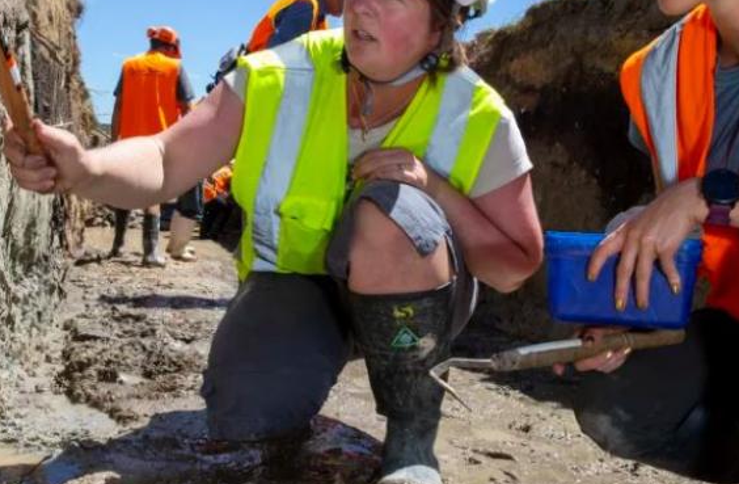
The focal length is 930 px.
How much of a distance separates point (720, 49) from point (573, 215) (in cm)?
401

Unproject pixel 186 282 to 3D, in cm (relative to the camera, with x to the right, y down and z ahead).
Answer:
(-122, 27, 617)

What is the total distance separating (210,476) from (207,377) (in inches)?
10.0

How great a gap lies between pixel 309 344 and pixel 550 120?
432 cm

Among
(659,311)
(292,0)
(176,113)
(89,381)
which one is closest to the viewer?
(659,311)

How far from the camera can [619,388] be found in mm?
2077

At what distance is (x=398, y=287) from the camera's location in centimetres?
218

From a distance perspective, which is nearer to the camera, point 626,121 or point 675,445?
point 675,445

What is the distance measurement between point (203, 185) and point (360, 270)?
20.7ft

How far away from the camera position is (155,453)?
8.32ft

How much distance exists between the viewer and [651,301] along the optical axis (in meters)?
1.80

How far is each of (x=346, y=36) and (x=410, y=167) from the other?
37 centimetres

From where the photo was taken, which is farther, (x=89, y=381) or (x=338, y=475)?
(x=89, y=381)

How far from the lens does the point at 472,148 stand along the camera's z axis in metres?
2.41

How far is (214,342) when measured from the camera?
2462 mm

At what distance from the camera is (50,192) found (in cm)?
186

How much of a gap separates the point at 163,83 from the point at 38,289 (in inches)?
130

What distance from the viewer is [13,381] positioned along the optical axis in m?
2.98

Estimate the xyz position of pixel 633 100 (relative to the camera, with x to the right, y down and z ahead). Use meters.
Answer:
(0.64, -0.34, 2.27)

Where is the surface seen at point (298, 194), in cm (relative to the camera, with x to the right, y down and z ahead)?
(-18, -12, 236)

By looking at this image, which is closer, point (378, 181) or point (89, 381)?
point (378, 181)

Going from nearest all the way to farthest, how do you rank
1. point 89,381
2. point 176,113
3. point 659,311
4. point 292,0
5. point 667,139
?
point 659,311, point 667,139, point 89,381, point 292,0, point 176,113

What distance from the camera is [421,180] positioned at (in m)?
2.27
